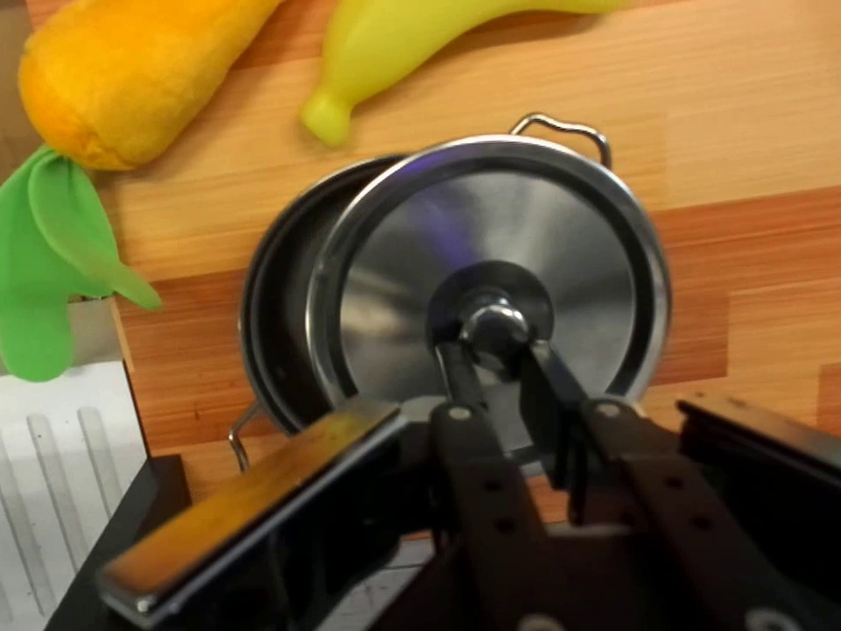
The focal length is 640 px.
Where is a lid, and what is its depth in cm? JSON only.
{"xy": [498, 222], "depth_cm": 17.1}
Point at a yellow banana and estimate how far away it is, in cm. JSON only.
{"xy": [385, 33], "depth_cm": 17.2}
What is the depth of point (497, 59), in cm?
19.2
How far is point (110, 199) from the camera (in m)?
0.205
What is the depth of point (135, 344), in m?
0.219
